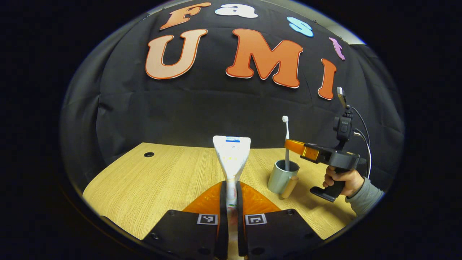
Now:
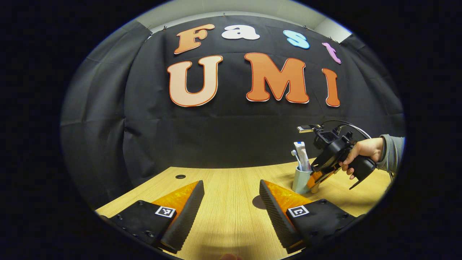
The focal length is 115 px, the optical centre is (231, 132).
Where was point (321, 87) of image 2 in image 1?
[316, 76]
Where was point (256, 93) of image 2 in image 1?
[238, 68]
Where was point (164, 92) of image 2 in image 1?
[141, 65]
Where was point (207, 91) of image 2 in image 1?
[183, 63]
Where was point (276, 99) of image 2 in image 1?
[261, 78]
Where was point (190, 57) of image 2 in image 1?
[174, 32]
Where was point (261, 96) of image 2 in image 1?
[243, 73]
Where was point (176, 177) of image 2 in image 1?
[144, 154]
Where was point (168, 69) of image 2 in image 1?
[149, 43]
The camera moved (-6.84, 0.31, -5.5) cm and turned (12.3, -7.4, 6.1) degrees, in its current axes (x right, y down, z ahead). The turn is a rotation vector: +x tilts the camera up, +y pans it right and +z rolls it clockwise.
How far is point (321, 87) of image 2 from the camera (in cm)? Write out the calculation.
Same point in image 1: (316, 76)
Lens distortion: too large to triangulate
Estimated depth ≈ 55.0 cm
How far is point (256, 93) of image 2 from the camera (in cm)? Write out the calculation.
Same point in image 1: (238, 68)
Lens distortion: too large to triangulate
Estimated depth ≈ 56.9 cm
